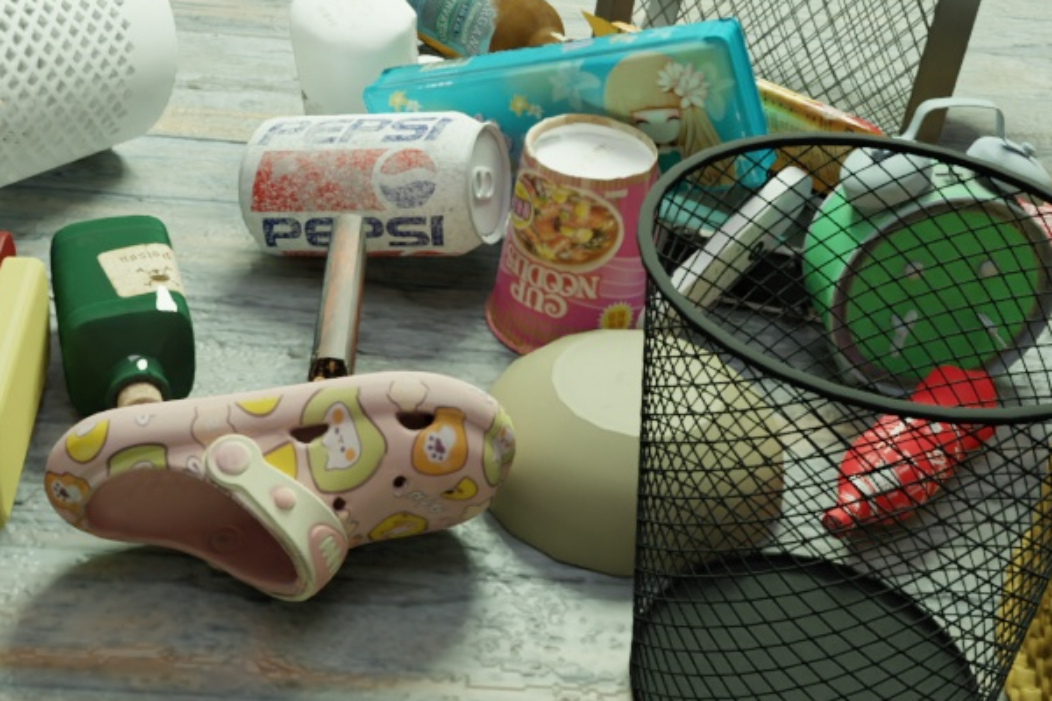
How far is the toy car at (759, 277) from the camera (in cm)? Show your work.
Edges: (699, 304), (812, 304)
Actual size across the line of sight ≈ 6.4 cm
Apparent size = 812 − 699 = 113 px
Focal length ≈ 1610 px
Depth = focal length × actual size / apparent size = 1610 × 6.4 / 113 = 91.2 cm
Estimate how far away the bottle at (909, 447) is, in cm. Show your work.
Edges: (824, 526), (992, 378)
Actual size across the line of sight ≈ 10.7 cm
Apparent size = √((992 − 824)² + (526 − 378)²) = 224 px
Depth = focal length × actual size / apparent size = 1610 × 10.7 / 224 = 76.9 cm
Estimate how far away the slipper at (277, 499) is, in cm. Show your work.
Edges: (49, 502), (514, 440)
Actual size across the line of sight ≈ 19.7 cm
Apparent size = √((514 − 49)² + (502 − 440)²) = 469 px
Depth = focal length × actual size / apparent size = 1610 × 19.7 / 469 = 67.6 cm
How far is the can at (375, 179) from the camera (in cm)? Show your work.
Edges: (238, 182), (511, 182)
Actual size across the line of sight ≈ 15.1 cm
Apparent size = 511 − 238 = 273 px
Depth = focal length × actual size / apparent size = 1610 × 15.1 / 273 = 89.1 cm
